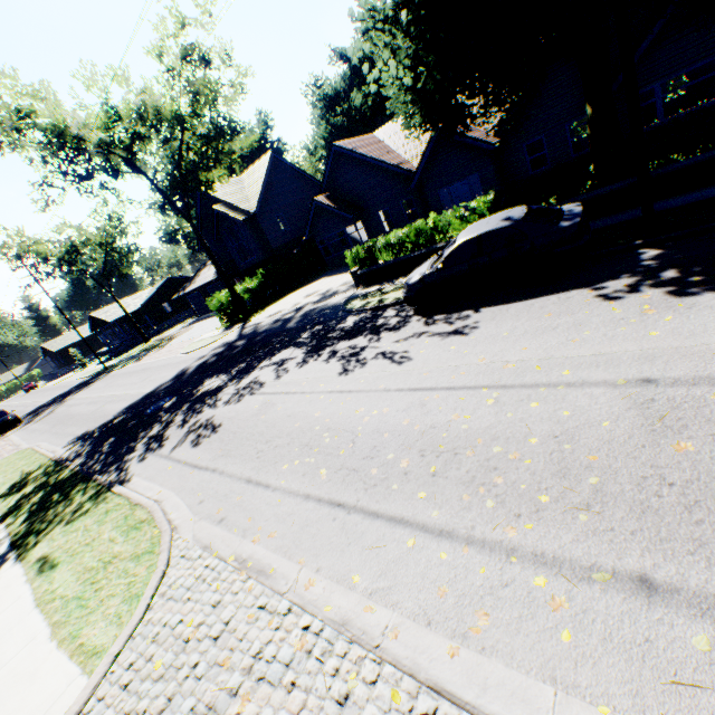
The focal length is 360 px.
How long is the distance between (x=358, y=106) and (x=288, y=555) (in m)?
66.3

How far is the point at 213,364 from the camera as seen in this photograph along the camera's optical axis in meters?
16.7

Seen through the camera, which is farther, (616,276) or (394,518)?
(616,276)

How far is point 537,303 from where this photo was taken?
773cm

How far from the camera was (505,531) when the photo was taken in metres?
3.56

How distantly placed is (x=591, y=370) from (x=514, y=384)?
104 cm

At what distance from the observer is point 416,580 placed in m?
3.51

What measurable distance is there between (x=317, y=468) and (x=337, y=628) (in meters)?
2.61

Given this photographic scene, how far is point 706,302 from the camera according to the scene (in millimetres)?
5324

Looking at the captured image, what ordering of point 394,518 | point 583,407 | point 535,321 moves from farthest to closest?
point 535,321
point 583,407
point 394,518

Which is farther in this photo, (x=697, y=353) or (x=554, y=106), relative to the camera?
(x=554, y=106)

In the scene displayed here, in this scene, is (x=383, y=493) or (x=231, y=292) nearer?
(x=383, y=493)

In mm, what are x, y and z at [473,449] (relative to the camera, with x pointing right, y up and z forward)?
(1526, -1217, 4719)

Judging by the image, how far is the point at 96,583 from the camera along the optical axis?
221 inches

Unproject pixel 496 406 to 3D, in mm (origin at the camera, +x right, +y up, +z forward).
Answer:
(2065, -722, 5309)

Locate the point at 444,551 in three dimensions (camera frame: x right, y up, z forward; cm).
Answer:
(88, -198, 365)

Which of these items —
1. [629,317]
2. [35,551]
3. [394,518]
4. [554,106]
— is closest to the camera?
[394,518]

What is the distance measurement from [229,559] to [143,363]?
28731mm

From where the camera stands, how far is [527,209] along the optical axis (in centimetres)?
877

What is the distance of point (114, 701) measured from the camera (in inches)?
148

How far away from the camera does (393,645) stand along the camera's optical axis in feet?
10.2

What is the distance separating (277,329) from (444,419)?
43.5 ft

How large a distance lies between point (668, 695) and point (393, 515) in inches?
102
